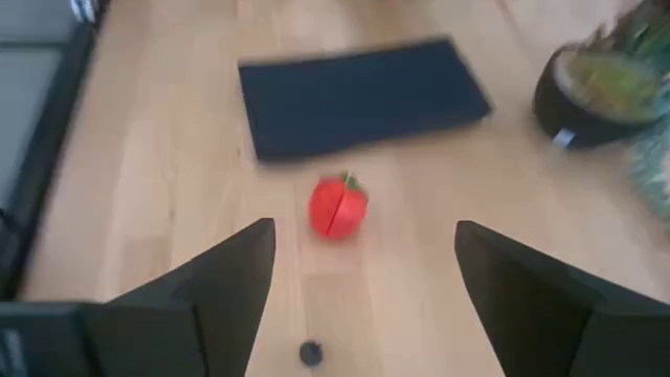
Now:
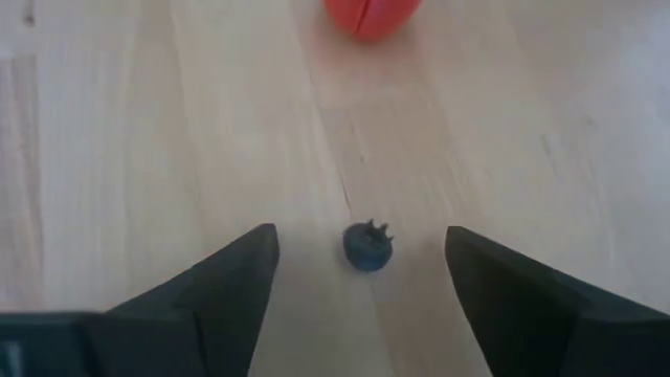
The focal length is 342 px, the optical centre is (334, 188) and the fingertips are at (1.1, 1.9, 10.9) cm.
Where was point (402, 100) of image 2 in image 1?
[346, 276]
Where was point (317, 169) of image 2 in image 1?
[295, 310]
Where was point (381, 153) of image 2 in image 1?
[329, 304]
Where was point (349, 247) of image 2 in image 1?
[302, 356]
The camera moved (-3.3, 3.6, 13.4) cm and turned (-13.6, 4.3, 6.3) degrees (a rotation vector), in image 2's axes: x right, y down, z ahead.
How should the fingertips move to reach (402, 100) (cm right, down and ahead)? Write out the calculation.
In image 1: (346, 276)
Lens distortion: small
With the camera's turn undone = (346, 276) rotated by (13.6, -4.3, -6.3) degrees = (325, 193)
Parallax in y = 193 - 100 = 93 px
Pixels from centre = 193 - 188 = 5 px
Depth = (focal length · move down - pixels from centre · move ahead) / parallax = (342 · 3.6 - 5 · 13.4) / 93 = (1231.2 - 67) / 93 = 1164.2 / 93 = 12.5 cm
Right of the camera = (x - centre x) · depth / focal length = (402 - 334) · 12.5 / 342 = 2.5 cm
Down from the camera = (y - centre y) · depth / focal length = (100 - 188) · 12.5 / 342 = -3.2 cm
From the fingertips = (right, down, depth) - fingertips = (2.5, -3.2, 12.5) - (1.1, 1.9, 10.9) = (1.4, -5.1, 1.6) cm
Is that point where the fingertips would close? no
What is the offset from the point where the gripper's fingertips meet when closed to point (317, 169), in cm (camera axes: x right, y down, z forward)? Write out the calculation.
In image 1: (295, 310)
Lens distortion: small
With the camera's turn undone = (295, 310) rotated by (13.6, -4.3, -6.3) degrees = (280, 230)
Parallax in y = 230 - 169 = 61 px
Pixels from centre = 230 - 188 = 42 px
Depth = (focal length · move down - pixels from centre · move ahead) / parallax = (342 · 3.6 - 42 · 13.4) / 61 = (1231.2 - 562.8) / 61 = 668.4 / 61 = 11.0 cm
Right of the camera = (x - centre x) · depth / focal length = (317 - 334) · 11.0 / 342 = -0.5 cm
Down from the camera = (y - centre y) · depth / focal length = (169 - 188) · 11.0 / 342 = -0.6 cm
From the fingertips = (right, down, depth) - fingertips = (-0.5, -0.6, 11.0) - (1.1, 1.9, 10.9) = (-1.6, -2.5, 0.1) cm
Is that point where the fingertips would close? no
